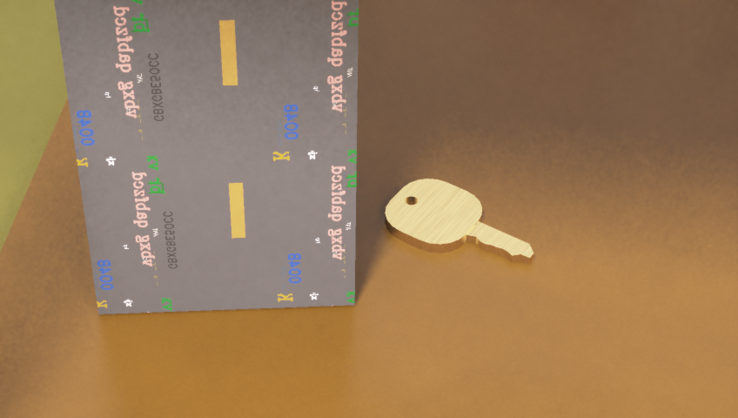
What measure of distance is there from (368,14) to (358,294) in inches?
5.58

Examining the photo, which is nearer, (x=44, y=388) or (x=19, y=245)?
(x=44, y=388)

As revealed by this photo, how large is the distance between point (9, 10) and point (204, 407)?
219 millimetres

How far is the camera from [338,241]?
1.451ft

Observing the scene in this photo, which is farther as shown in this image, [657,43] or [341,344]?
[657,43]

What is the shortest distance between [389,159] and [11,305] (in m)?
0.13

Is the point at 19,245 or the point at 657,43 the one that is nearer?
the point at 19,245

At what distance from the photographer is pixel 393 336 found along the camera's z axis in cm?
45.2

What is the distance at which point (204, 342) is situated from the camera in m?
0.45

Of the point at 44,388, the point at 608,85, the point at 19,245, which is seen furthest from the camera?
the point at 608,85

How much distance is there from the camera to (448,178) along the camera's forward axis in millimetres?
503

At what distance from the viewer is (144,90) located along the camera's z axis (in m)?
0.40

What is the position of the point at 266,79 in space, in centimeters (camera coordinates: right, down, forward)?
(-2.6, -3.3, 40.3)

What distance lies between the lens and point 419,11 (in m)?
0.57

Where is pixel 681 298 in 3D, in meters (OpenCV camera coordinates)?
(0.092, 0.026, 0.465)

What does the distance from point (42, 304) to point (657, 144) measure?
0.666ft

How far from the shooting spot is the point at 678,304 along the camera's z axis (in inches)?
18.23

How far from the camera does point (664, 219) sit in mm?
490

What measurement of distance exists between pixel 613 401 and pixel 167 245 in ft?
0.43

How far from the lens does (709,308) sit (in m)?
0.46

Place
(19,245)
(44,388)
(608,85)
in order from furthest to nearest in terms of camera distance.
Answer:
(608,85) → (19,245) → (44,388)

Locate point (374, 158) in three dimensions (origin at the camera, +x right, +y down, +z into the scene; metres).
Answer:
(0.002, -0.016, 0.510)

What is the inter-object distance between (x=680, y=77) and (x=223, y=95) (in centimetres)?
20.0
